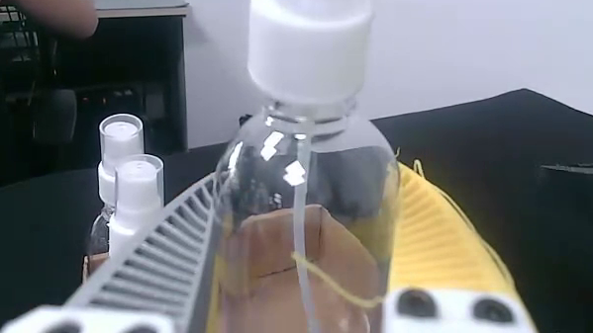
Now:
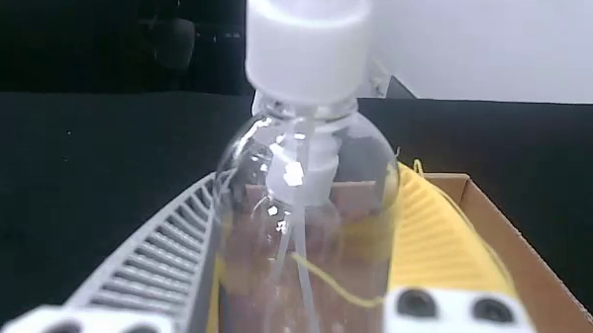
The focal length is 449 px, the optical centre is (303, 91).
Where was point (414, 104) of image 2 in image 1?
hidden
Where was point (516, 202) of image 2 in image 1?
hidden
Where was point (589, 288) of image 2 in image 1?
hidden
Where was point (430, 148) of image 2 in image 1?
hidden
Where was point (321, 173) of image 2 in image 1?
moved
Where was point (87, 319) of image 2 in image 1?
on the gripper
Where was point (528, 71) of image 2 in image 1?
[405, 90]
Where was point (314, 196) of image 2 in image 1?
moved
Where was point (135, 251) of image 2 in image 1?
on the gripper
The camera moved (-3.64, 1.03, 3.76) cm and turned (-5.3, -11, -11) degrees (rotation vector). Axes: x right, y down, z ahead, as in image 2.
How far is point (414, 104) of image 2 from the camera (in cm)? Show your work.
In image 1: hidden, so can't triangulate
Estimated depth: about 47.8 cm
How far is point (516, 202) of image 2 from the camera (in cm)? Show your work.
In image 1: hidden, so can't triangulate
Estimated depth: about 35.2 cm
